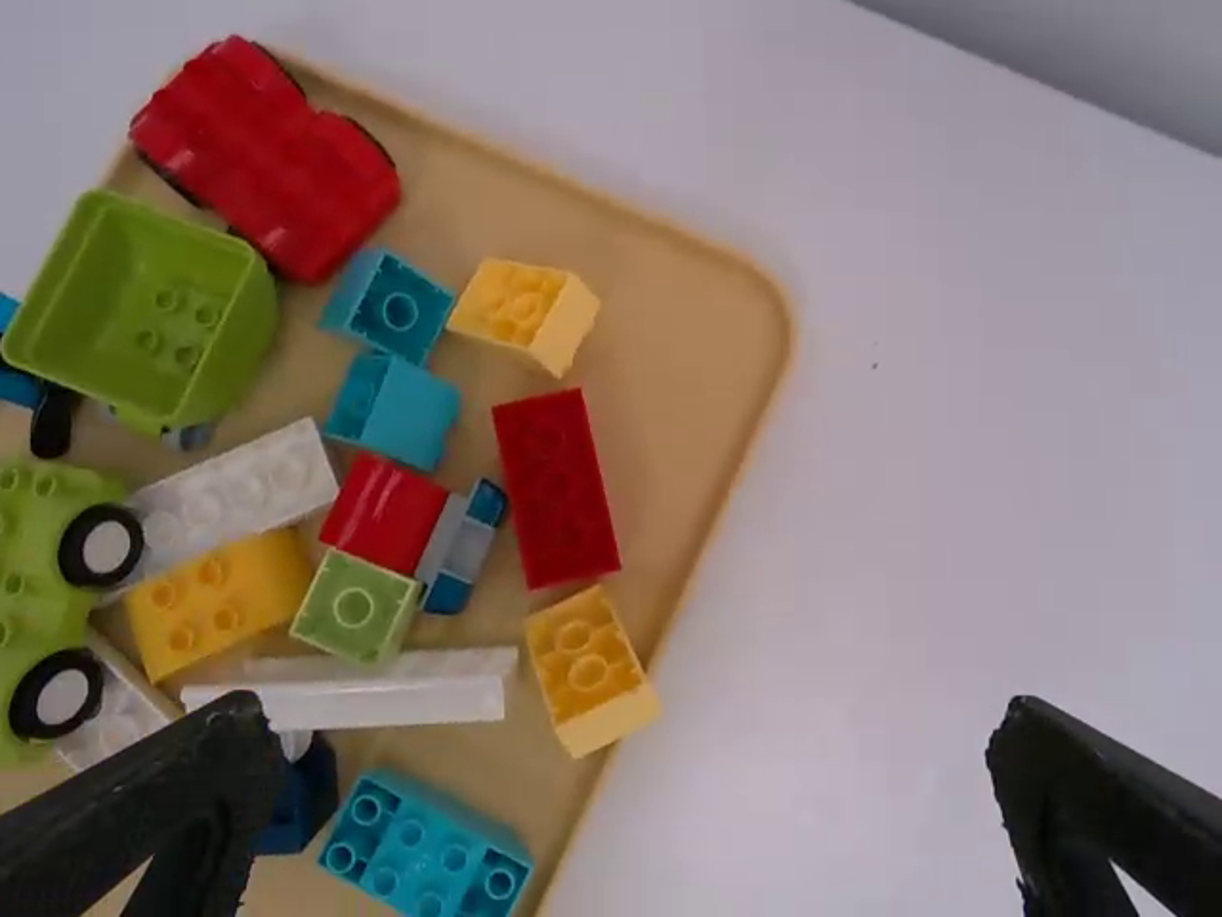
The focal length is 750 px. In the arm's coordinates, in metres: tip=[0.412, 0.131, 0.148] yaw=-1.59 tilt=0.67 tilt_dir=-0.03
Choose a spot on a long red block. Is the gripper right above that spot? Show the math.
Long red block: pixel (554, 488)
Going straight down, the gripper lands at: (629, 673)
Gap right in the picture ~ -0.024 m
Gap up in the picture ~ 0.061 m
Picture right, in the arm's axes = (cos(yaw), sin(yaw)) = (cos(-1.59), sin(-1.59)) = (-0.019, -1.000)
Picture up, in the arm's axes = (-sin(yaw), cos(yaw)) = (1.000, -0.019)
Move = gap right * picture right + gap up * picture up = -0.024 * (-0.019, -1.000) + 0.061 * (1.000, -0.019) = (0.061, 0.023) m
Target = tip + move = (0.412, 0.131) + (0.061, 0.023) = (0.473, 0.154) m
Length of the move = sqrt(0.061**2 + 0.023**2) = 0.065 m
Lined up (within 0.02 m)? 0.065 >= 0.02, so no
